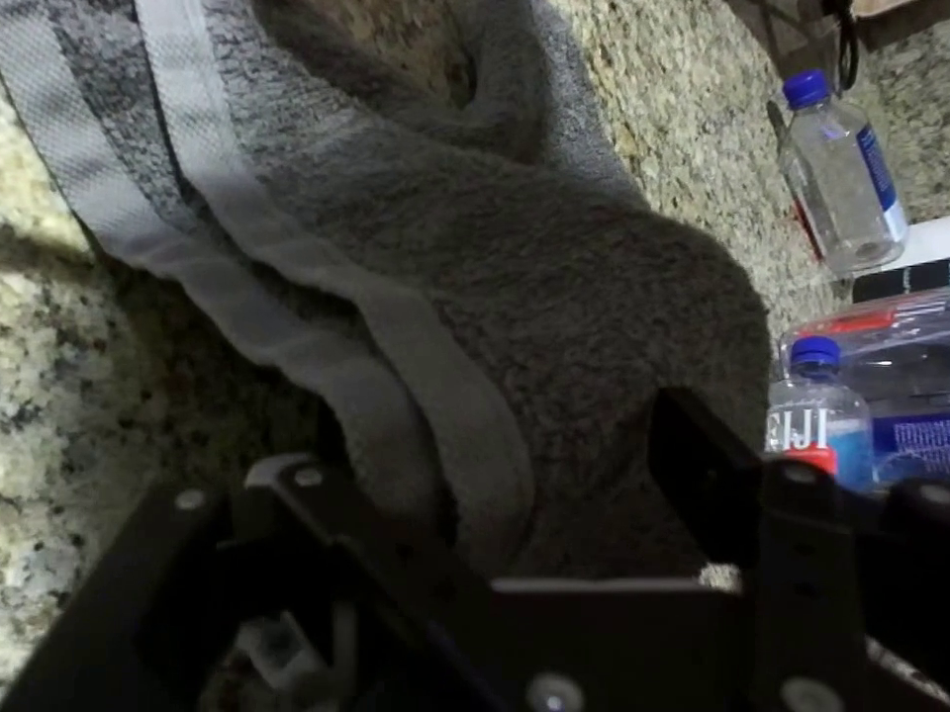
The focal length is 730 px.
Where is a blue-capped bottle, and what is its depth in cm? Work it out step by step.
Pixel: (834, 166)
Endpoints: (796, 75), (875, 265)
Span in pixels = sqrt((875 - 796)**2 + (265 - 75)**2) = 206 px
Physical span ~ 17.9 cm
Depth = focal length * physical span / span in pixels = 730 * 17.9 / 206 = 63.4 cm
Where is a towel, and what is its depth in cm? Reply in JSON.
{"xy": [417, 245], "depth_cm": 18.1}
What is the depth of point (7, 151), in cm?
20.9
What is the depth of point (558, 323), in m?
0.161
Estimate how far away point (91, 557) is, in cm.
20.5
